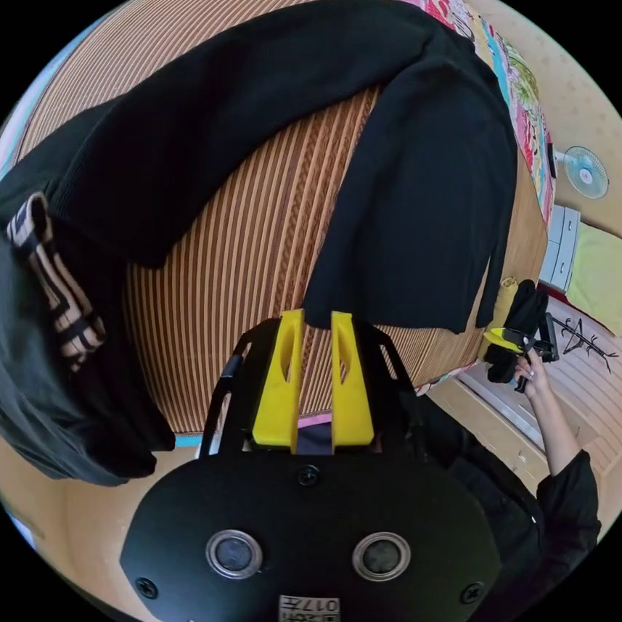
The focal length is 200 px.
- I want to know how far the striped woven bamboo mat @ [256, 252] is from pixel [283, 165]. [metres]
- ~0.091 m
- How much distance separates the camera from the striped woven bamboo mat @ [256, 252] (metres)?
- ~0.196 m
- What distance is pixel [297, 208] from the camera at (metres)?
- ~0.194 m
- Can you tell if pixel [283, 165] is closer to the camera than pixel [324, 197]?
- yep
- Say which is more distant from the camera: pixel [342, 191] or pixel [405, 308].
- pixel [405, 308]
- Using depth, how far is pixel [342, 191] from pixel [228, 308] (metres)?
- ~0.176 m
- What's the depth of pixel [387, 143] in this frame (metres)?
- ~0.187 m
